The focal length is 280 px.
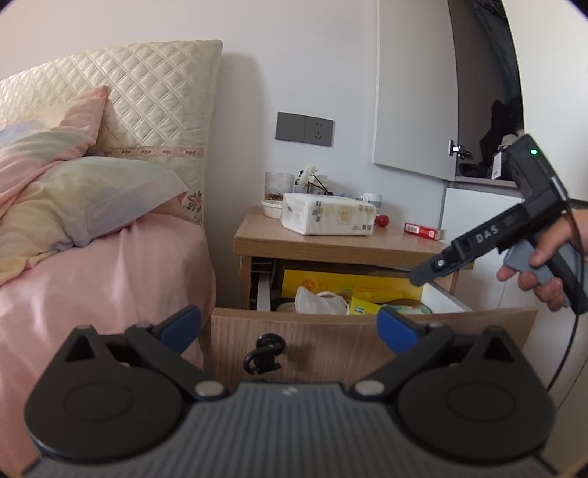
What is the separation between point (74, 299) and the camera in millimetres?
167

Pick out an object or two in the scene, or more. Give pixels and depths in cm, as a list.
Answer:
- pink sheet (92, 279): 20.7 cm

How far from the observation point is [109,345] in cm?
7.4

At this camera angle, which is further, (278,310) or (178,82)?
(178,82)

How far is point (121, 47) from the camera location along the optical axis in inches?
19.71

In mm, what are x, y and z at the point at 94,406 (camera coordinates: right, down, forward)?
(-46, 37, 42)

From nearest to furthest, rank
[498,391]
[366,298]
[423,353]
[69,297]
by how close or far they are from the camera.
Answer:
[498,391] → [423,353] → [69,297] → [366,298]

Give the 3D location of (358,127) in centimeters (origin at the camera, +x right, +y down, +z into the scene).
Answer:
(21.1, -37.6, 79.5)

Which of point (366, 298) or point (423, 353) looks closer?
point (423, 353)

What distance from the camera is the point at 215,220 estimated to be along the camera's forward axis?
78.0 centimetres

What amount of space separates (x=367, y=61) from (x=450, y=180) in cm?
52.2

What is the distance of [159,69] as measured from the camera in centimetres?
53.1

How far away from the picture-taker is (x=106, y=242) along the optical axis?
0.30 m

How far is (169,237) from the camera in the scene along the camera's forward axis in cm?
42.3

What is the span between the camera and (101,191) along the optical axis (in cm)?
30.8

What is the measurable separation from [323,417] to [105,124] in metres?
0.77

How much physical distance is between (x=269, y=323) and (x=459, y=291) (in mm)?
848

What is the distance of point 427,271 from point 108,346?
0.24 m
